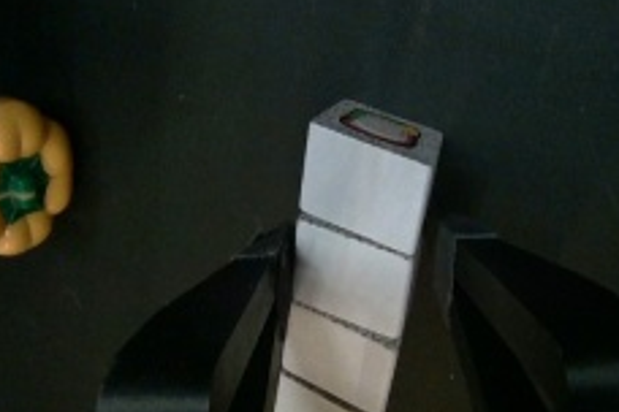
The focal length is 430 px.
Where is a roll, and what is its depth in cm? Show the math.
Location: (359, 323)
Edges: (295, 281), (407, 302)
Span in pixels = √((407 − 295)² + (302 − 281)²) = 114 px
True span ≈ 3.4 cm
Distance from the camera = focal length × true span ÷ span in pixels = 430 × 3.4 ÷ 114 = 12.8 cm
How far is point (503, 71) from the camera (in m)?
0.135
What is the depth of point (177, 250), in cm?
19.2
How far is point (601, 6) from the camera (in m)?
0.124
